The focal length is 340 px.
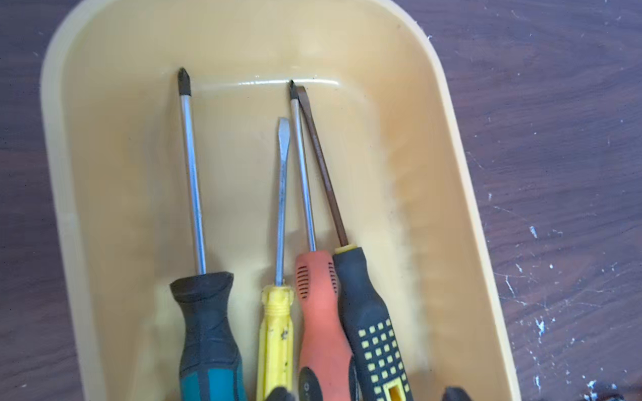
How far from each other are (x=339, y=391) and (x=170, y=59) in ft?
0.57

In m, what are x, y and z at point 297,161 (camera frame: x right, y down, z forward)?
(-0.013, -0.022, 0.210)

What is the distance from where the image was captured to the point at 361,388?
17.7cm

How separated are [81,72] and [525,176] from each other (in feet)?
0.92

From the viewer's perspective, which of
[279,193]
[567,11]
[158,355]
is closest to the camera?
[158,355]

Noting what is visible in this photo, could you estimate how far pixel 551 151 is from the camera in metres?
0.27

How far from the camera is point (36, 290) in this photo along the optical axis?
0.18m

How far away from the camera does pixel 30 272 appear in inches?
7.04

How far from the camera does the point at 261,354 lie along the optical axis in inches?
7.05

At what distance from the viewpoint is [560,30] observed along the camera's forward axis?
292 millimetres

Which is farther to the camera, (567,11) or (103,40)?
(567,11)

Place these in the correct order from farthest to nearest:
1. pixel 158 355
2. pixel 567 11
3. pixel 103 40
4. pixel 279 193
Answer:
1. pixel 567 11
2. pixel 279 193
3. pixel 158 355
4. pixel 103 40

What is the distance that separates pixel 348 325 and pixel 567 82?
11.19 inches

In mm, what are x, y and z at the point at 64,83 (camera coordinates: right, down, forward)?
(-89, -39, 133)

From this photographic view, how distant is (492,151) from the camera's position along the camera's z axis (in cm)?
25.2

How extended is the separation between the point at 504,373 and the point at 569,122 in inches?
9.13

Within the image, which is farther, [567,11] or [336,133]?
[567,11]

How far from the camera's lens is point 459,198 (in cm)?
16.3

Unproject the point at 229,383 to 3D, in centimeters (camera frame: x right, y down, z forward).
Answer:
(-4.0, 7.7, 16.0)

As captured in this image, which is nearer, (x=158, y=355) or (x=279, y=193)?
(x=158, y=355)

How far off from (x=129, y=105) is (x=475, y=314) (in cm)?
19.9

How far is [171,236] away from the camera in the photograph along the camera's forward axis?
190 millimetres

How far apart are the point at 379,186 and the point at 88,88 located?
152mm
